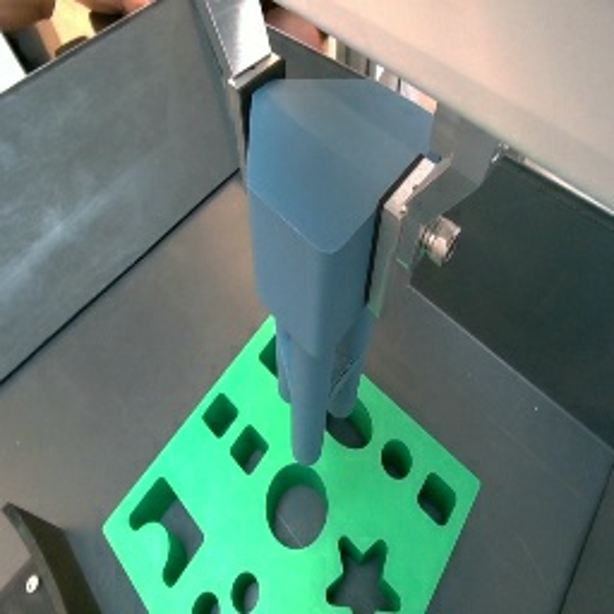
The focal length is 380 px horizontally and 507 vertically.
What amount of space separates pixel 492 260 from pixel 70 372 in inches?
19.10

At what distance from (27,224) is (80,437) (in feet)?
0.670

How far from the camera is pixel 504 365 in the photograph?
16.43 inches

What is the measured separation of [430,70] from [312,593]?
297 mm

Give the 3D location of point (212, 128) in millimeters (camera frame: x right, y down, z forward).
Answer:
(-130, -198, 551)

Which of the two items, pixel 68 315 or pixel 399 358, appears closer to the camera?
pixel 399 358

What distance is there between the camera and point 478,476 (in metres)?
0.367

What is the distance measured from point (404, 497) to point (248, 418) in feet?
0.491

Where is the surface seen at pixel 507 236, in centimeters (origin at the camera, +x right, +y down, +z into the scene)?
(19.1, -4.9, 34.3)

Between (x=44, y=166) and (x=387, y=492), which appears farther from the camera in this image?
(x=44, y=166)

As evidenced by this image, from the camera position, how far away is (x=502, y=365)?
1.370 ft

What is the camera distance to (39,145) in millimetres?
430

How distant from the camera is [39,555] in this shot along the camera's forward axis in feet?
1.007

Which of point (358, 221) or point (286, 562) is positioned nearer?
point (358, 221)

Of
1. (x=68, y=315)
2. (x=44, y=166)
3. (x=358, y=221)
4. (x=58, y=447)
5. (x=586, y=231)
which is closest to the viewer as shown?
(x=358, y=221)

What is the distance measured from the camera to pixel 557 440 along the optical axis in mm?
378

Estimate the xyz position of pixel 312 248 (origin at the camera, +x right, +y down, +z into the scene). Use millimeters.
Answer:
(4, -13, 113)

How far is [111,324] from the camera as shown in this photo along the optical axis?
478mm

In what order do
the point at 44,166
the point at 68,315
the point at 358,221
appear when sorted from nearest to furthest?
1. the point at 358,221
2. the point at 44,166
3. the point at 68,315

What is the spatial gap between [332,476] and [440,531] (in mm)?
93

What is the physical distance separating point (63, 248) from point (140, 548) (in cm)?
31.0

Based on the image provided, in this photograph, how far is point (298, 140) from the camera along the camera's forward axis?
132 millimetres

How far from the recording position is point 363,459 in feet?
1.094
